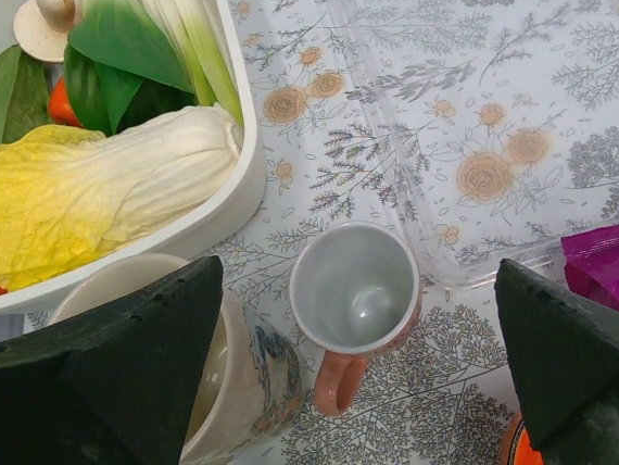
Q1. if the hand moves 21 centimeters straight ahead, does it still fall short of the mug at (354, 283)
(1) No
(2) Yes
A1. 1

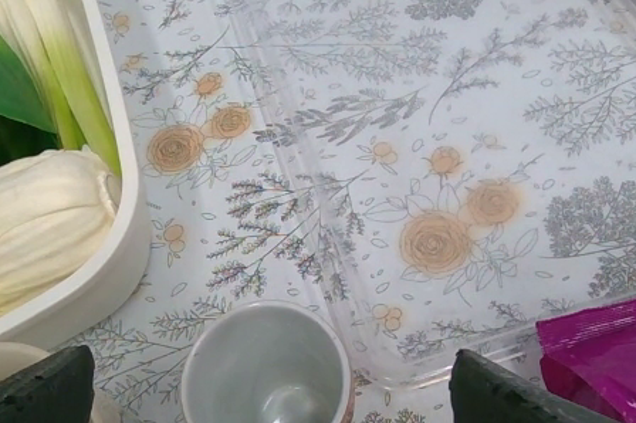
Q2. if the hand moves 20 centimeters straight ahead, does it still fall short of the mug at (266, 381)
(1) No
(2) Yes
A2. 1

